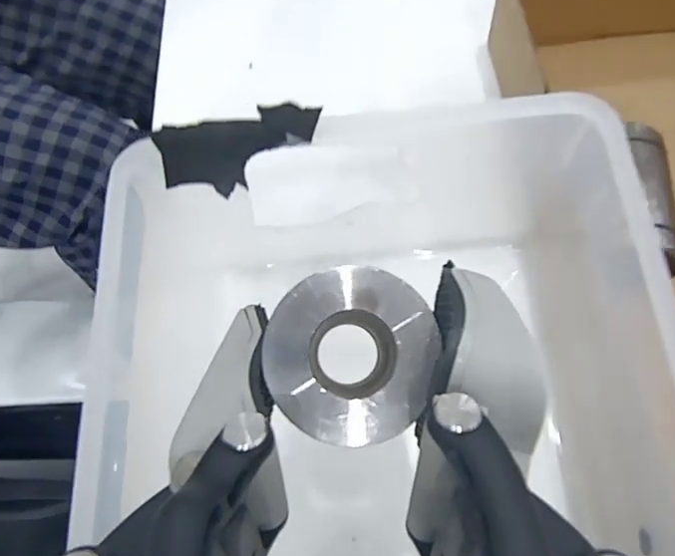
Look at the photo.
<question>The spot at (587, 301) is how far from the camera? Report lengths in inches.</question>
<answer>7.5</answer>
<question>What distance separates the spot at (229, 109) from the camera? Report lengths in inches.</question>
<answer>13.0</answer>
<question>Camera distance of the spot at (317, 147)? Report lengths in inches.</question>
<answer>7.6</answer>
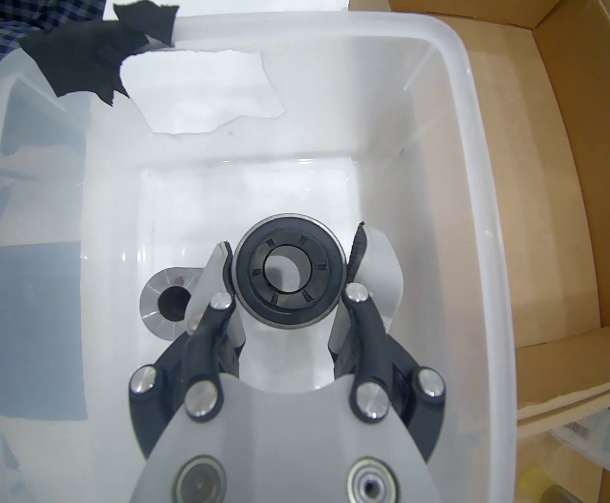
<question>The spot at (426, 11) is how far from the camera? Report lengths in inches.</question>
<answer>7.7</answer>
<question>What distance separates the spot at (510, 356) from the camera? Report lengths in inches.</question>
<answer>2.9</answer>
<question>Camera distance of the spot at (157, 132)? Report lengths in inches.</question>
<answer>5.4</answer>
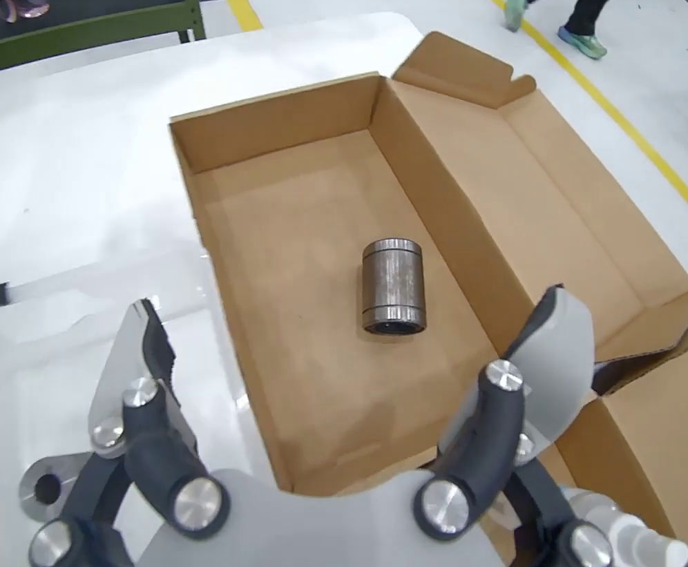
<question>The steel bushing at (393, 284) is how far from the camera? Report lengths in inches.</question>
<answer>10.0</answer>
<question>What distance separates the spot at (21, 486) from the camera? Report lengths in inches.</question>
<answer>7.2</answer>
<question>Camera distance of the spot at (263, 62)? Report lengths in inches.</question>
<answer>16.1</answer>
